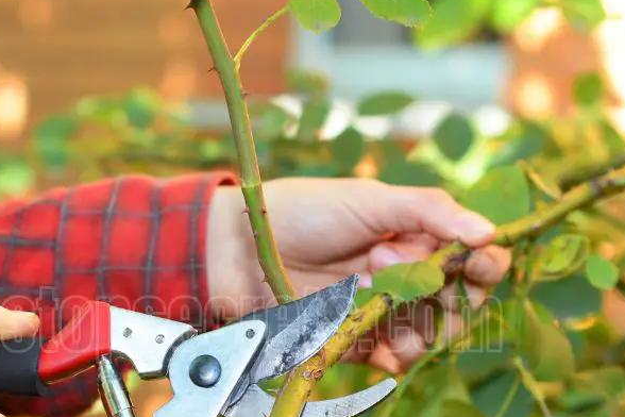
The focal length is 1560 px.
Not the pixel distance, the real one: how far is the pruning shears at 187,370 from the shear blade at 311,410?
The actual distance between the pruning shears at 187,370 and the shear blade at 311,410 is close to 4.7 centimeters.

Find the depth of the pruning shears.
From the viewpoint of this photo, the pruning shears is 54.8 centimeters away.

